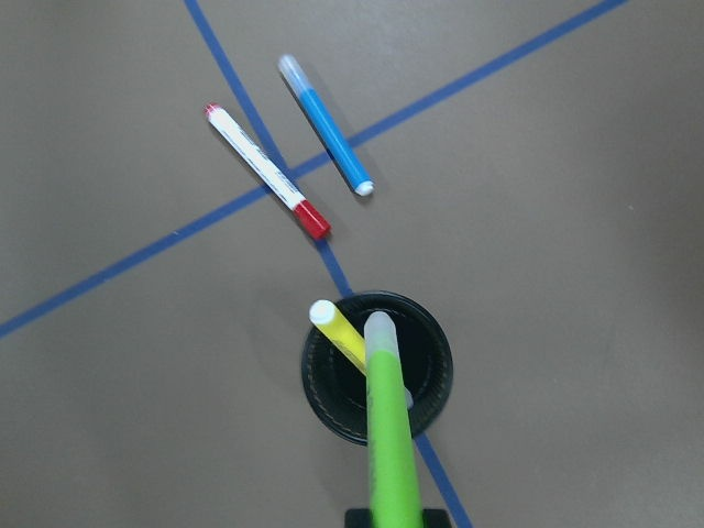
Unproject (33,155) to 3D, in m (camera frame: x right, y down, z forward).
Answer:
(-0.277, -0.093, 0.440)

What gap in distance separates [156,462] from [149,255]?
165mm

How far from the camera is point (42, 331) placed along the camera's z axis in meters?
0.419

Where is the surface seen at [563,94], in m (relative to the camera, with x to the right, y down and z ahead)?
(0.171, -0.136, 0.409)

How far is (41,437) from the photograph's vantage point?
1.337 ft

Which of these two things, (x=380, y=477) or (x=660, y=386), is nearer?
(x=380, y=477)

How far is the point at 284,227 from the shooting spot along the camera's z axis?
414 mm

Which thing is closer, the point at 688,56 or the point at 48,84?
the point at 688,56

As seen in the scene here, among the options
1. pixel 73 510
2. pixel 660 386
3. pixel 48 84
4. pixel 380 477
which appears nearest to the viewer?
pixel 380 477

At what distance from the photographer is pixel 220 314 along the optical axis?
40.8cm

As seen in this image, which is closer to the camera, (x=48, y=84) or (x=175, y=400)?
(x=175, y=400)

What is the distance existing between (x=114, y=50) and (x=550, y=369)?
0.452m

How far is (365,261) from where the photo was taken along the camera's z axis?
405 millimetres

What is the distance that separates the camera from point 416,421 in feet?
1.018

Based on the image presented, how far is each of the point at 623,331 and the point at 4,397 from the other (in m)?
0.493

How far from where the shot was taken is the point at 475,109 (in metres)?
0.413

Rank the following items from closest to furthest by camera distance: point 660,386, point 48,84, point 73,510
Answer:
point 660,386 < point 73,510 < point 48,84

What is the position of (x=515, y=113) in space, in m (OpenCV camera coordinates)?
(0.132, -0.120, 0.410)

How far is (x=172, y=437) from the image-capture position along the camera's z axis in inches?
15.69

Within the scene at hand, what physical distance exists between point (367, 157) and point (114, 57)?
24.3cm

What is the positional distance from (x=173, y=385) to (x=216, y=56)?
27.9 centimetres

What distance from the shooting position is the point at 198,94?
43.6cm

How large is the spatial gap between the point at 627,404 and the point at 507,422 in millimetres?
88
